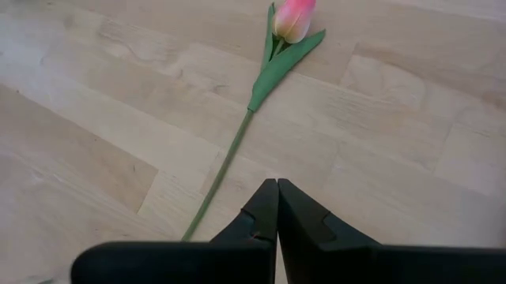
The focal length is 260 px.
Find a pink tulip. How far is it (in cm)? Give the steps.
Pixel: (292, 18)
Endpoints: (275, 14), (309, 23)
Apparent size = √((309 - 275)² + (23 - 14)²) = 35 px
Real size ≈ 3.2 cm
Distance = focal length × real size / apparent size = 260 × 3.2 / 35 = 23.8 cm
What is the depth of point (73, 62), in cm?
32.6
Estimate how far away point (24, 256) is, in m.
0.271
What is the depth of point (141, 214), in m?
0.248
